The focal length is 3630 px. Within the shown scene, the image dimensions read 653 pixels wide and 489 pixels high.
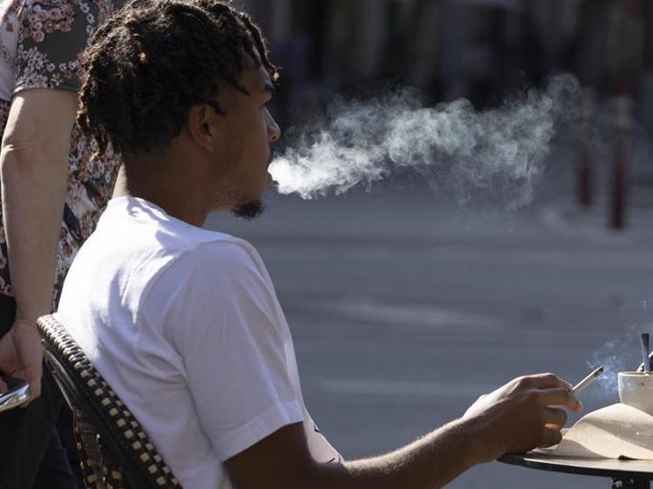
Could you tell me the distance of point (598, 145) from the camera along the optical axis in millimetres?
43035

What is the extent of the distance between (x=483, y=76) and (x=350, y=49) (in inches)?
237

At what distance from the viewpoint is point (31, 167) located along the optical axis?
237 inches

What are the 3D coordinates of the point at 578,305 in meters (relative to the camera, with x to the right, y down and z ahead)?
(1.56, 0.38, 22.47)

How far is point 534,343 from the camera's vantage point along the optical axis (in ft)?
62.8

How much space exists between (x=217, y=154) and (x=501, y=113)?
12.7 ft

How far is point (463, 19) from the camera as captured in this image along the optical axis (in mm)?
63245

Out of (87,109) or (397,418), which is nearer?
(87,109)

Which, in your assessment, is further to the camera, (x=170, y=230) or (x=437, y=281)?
(x=437, y=281)

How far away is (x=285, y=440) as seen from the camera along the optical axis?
14.8 ft

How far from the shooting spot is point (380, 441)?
14030 mm

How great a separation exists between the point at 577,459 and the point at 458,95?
5534 cm

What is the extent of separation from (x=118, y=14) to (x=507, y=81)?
55800mm

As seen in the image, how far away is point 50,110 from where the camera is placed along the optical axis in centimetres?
608

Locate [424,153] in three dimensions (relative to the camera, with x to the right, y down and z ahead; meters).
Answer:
(0.20, -0.18, 7.26)

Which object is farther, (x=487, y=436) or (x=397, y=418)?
(x=397, y=418)

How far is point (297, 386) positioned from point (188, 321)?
0.24 metres

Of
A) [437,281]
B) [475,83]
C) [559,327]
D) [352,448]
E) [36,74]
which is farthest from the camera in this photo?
[475,83]

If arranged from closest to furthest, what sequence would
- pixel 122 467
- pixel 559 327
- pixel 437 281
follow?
pixel 122 467, pixel 559 327, pixel 437 281

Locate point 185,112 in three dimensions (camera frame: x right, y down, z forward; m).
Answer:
(-0.19, -0.17, 4.83)

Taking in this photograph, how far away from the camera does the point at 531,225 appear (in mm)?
33280

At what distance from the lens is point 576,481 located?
41.7ft

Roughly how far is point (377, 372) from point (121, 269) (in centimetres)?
1256
